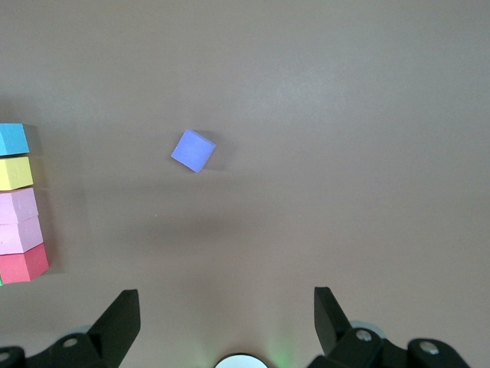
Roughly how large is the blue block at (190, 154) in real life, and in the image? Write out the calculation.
Real size ≈ 6.4 cm
Edge pixels: (184, 165), (201, 136)
Apparent size = √((201 − 184)² + (165 − 136)²) = 34 px
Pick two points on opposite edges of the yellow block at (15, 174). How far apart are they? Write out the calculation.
Real size ≈ 5.9 cm
Edge pixels: (14, 158), (16, 188)
Apparent size = √((16 − 14)² + (188 − 158)²) = 30 px
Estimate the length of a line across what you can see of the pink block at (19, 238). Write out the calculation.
Real size ≈ 6.0 cm
Edge pixels: (16, 224), (23, 252)
Apparent size = √((23 − 16)² + (252 − 224)²) = 29 px
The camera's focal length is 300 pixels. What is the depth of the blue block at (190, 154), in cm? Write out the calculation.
Distance from the camera = focal length × real size / apparent size = 300 × 6.4 / 34 = 56.5 cm
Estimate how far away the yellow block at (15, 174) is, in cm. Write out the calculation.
Distance from the camera = focal length × real size / apparent size = 300 × 5.9 / 30 = 59.0 cm
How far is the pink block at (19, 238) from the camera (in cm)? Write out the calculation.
Distance from the camera = focal length × real size / apparent size = 300 × 6.0 / 29 = 62.1 cm
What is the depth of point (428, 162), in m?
0.61
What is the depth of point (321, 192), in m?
0.63
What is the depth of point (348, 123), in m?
0.60
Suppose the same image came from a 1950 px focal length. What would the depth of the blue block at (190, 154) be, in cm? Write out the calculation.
Distance from the camera = focal length × real size / apparent size = 1950 × 6.4 / 34 = 367.1 cm
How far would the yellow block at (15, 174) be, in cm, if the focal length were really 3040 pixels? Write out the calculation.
Distance from the camera = focal length × real size / apparent size = 3040 × 5.9 / 30 = 597.9 cm
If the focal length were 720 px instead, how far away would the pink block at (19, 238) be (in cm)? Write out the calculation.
Distance from the camera = focal length × real size / apparent size = 720 × 6.0 / 29 = 149.0 cm
